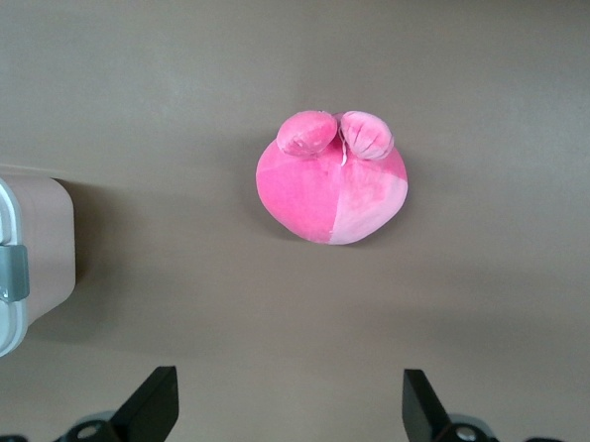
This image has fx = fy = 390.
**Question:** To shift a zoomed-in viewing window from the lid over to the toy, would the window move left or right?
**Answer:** Right

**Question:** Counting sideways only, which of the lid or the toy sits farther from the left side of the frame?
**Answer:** The toy

